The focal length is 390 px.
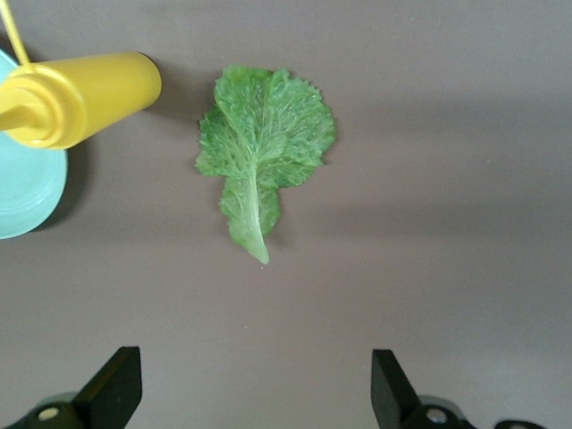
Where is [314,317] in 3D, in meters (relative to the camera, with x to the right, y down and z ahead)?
(0.032, 0.116, 0.442)

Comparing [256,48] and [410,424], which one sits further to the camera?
[256,48]

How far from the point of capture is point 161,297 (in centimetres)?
43.8

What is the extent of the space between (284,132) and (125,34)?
0.156 metres

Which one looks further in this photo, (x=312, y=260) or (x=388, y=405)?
(x=312, y=260)

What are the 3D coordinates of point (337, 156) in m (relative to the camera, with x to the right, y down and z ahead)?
(0.048, -0.054, 0.365)

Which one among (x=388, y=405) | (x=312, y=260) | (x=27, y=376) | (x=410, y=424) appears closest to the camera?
(x=410, y=424)

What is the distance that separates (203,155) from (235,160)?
0.032 meters

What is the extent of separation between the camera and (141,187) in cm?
38.4

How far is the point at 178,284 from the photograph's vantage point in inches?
16.92

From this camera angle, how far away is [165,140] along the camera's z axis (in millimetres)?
364

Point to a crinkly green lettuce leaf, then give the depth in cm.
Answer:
(263,147), 34.3 cm

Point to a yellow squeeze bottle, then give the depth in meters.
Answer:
[75,100], 0.215 meters

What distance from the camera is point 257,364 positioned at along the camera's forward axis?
0.474 metres

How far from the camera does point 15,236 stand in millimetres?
413

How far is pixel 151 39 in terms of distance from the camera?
1.076 feet

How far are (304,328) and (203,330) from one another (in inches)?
4.60

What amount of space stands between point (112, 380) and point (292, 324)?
1.104 feet

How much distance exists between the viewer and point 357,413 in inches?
19.78
